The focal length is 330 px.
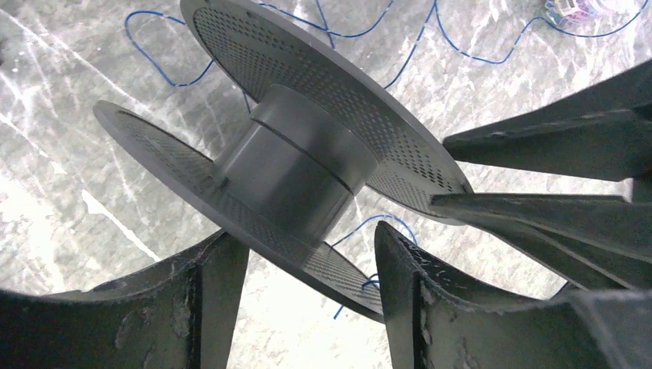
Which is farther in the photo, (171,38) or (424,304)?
(171,38)

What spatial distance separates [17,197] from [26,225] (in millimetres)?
23

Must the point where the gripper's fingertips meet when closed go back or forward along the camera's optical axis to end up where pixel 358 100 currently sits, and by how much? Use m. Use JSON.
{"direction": "back", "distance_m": 0.032}

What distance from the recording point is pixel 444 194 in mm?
151

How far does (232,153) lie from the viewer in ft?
0.476

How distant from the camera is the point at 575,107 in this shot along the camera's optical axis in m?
0.111

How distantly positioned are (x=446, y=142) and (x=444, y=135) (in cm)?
20.9

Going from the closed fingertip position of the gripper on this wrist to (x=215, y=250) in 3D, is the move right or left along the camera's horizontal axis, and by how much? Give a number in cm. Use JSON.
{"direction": "left", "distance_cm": 2.8}

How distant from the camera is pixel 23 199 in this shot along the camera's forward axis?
0.834ft

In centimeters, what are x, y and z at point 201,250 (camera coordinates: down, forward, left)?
(2.0, 10.3, 3.9)

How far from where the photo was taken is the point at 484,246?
373 millimetres

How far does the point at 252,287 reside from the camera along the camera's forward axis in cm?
31.0

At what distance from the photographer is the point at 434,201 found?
141 mm

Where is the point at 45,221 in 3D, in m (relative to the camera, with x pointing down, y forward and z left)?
(0.028, 0.260, 0.221)

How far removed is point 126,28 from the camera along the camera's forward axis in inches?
10.13

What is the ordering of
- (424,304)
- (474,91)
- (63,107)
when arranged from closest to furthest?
1. (424,304)
2. (63,107)
3. (474,91)

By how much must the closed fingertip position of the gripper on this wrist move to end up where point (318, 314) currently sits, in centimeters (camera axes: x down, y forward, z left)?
(11.1, 18.2, 0.0)

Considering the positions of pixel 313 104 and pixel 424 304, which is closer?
pixel 424 304

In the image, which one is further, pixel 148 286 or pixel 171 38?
pixel 171 38

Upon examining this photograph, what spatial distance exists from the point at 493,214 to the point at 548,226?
0.062 feet

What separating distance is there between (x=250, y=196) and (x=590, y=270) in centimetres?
13.7

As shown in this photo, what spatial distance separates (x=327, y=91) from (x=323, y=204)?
48 millimetres

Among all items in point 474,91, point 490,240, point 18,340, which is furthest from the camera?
point 490,240

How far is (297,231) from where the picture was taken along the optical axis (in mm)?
141

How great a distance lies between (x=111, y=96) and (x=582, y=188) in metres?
0.509

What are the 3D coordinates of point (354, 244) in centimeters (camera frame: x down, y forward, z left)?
(5.7, 33.1, -2.9)

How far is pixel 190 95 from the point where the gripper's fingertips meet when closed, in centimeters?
19.0
